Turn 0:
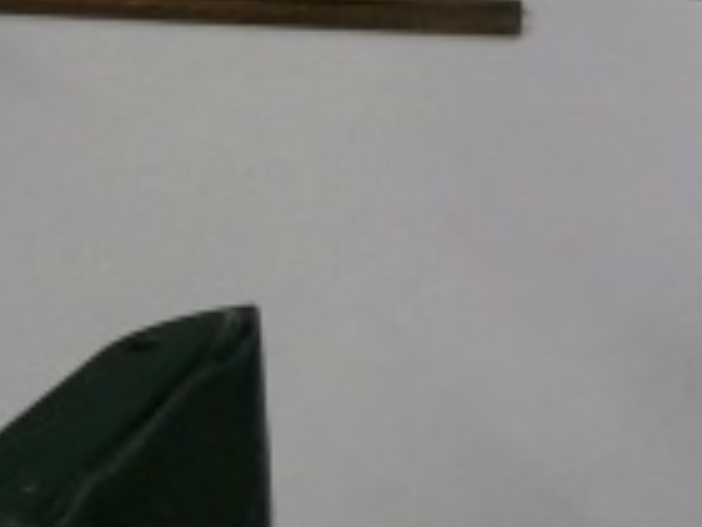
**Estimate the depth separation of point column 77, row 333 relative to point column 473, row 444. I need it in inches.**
1.7 inches

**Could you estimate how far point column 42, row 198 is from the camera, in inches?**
9.7 inches

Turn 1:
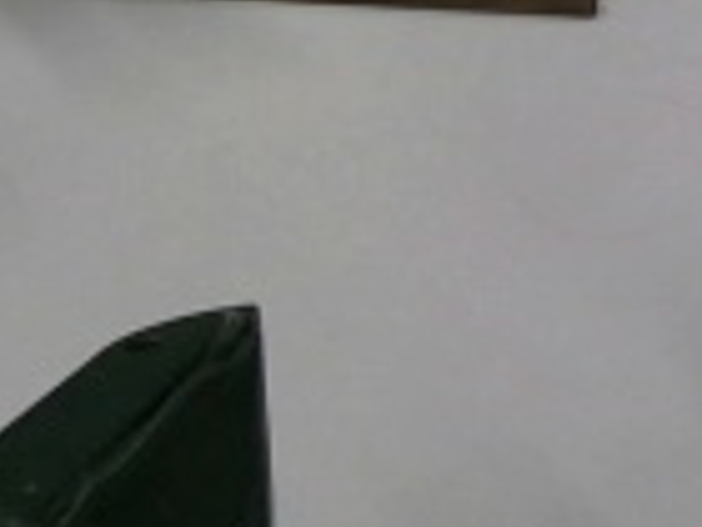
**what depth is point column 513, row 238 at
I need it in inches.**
7.7 inches

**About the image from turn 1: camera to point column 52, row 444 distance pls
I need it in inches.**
2.8 inches

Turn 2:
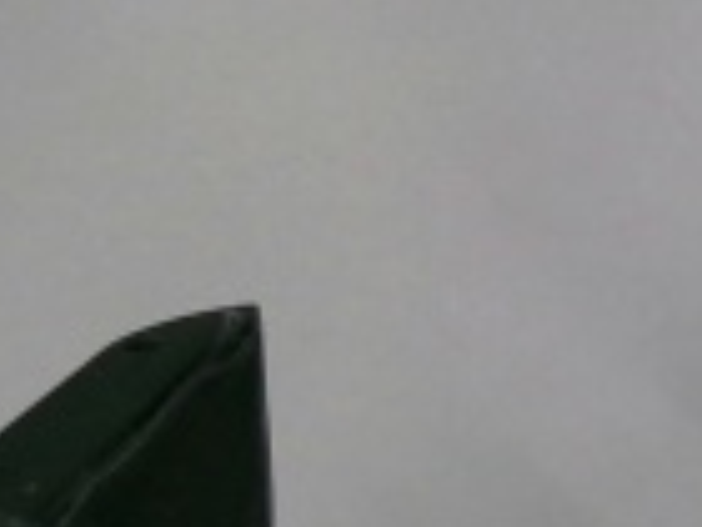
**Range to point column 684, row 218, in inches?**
7.2 inches

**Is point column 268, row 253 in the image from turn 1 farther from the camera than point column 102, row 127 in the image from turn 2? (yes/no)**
no

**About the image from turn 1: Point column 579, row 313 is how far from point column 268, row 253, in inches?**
2.5 inches

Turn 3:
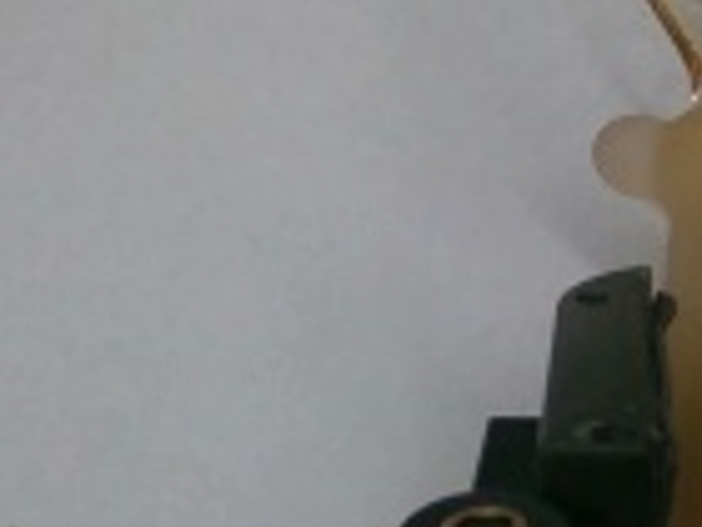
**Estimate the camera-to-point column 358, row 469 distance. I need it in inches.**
4.7 inches

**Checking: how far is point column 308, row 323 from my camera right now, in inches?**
5.0 inches

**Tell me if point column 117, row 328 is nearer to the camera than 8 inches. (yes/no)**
yes

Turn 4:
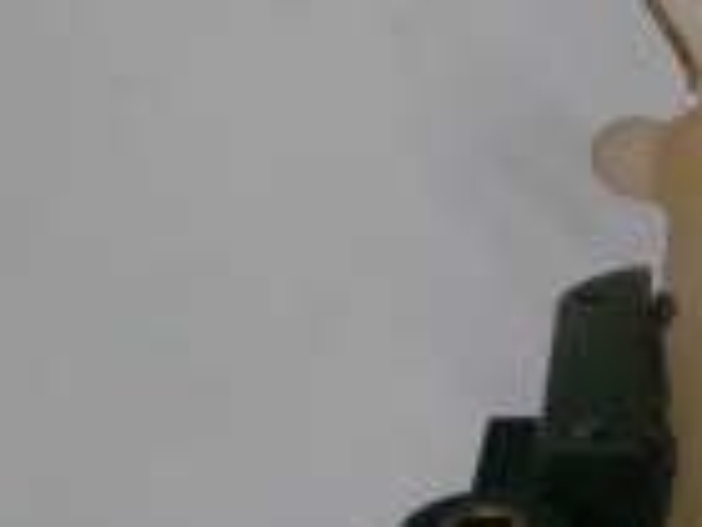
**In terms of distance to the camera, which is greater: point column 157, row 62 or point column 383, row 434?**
point column 157, row 62

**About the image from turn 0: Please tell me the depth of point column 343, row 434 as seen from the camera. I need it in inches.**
7.1 inches

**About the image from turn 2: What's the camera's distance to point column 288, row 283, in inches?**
7.9 inches

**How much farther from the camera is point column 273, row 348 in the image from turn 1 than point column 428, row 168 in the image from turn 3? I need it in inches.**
2.7 inches

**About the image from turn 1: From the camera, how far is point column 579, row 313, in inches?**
7.1 inches

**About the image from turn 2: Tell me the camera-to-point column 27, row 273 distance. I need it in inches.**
8.9 inches

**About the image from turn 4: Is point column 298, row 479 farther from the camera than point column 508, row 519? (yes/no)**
yes

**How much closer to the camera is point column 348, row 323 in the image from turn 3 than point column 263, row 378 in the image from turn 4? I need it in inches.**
1.9 inches

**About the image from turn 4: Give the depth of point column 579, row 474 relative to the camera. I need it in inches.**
2.8 inches

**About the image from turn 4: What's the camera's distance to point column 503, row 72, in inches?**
7.4 inches

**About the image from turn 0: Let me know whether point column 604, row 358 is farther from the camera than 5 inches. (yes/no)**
yes

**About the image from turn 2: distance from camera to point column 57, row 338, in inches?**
8.3 inches

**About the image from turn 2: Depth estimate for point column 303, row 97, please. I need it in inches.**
9.4 inches

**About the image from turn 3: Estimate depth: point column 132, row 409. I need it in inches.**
5.1 inches

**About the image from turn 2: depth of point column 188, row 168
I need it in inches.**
9.2 inches

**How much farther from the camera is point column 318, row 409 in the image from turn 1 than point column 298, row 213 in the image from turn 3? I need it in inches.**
2.1 inches

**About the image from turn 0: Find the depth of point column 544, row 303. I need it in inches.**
7.4 inches

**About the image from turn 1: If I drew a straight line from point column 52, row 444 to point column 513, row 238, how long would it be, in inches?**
5.3 inches

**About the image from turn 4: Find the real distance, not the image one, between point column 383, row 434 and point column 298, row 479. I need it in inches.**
0.5 inches

